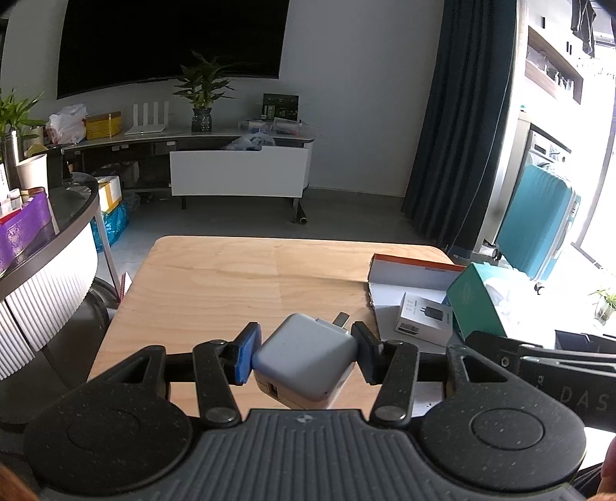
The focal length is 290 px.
camera-to-pixel [362, 263] distance: 0.48 m
pixel [345, 399] or pixel [126, 221] farther away: pixel [126, 221]
pixel [519, 138] camera range: 1.23 m
pixel [379, 325] distance from viewpoint: 0.35 m
